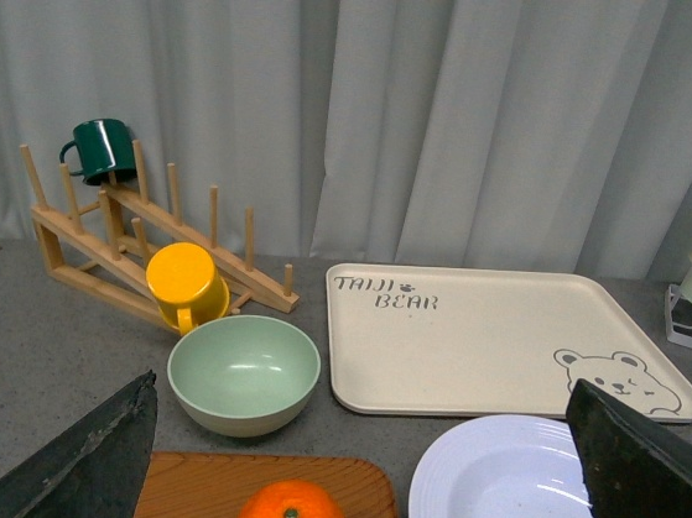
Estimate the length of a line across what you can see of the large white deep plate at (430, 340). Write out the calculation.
Actual span ≈ 39.7 cm
Edge pixels: (329, 337), (657, 347)
Apparent span = √((657 − 329)² + (347 − 337)²) = 328 px
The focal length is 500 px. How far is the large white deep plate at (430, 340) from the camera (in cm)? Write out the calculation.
Depth = focal length × actual span ÷ apparent span = 500 × 39.7 ÷ 328 = 60.5 cm
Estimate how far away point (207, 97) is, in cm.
62.1
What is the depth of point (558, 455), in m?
0.425
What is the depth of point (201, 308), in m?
0.490
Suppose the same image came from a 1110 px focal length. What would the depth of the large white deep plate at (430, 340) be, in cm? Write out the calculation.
Depth = focal length × actual span ÷ apparent span = 1110 × 39.7 ÷ 328 = 134.4 cm
